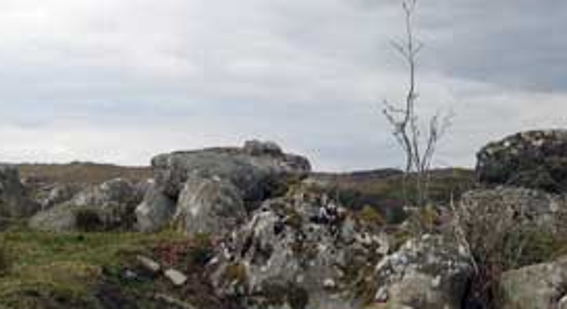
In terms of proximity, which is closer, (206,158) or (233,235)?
(233,235)

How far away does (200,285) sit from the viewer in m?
17.1

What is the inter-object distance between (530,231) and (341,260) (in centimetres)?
378

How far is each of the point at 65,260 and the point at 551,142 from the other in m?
17.4

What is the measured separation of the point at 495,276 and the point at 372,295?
6.40 ft

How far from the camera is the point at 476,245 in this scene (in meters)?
16.7

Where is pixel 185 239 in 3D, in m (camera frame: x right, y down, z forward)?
(-1.83, 1.60, 19.00)

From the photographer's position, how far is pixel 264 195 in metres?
26.3

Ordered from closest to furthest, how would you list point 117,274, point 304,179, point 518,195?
point 117,274
point 518,195
point 304,179

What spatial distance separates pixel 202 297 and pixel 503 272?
4.91 metres

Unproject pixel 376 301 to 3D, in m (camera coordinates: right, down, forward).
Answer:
(1.45, 2.29, 15.59)

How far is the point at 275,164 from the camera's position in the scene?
93.1 feet

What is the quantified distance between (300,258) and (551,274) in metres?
4.15

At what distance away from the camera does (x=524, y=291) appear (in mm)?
15083

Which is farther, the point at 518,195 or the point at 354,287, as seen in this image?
the point at 518,195

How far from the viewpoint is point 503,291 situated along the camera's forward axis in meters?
15.4

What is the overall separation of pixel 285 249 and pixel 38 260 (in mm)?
4173

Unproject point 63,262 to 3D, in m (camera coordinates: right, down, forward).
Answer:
(-3.57, 1.76, 16.46)

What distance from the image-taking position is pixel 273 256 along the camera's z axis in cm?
1691

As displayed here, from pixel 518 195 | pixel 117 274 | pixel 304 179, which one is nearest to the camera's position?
pixel 117 274

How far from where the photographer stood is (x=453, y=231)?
16.6 meters

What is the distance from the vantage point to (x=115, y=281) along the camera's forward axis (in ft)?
51.9

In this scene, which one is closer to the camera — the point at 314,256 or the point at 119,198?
the point at 314,256
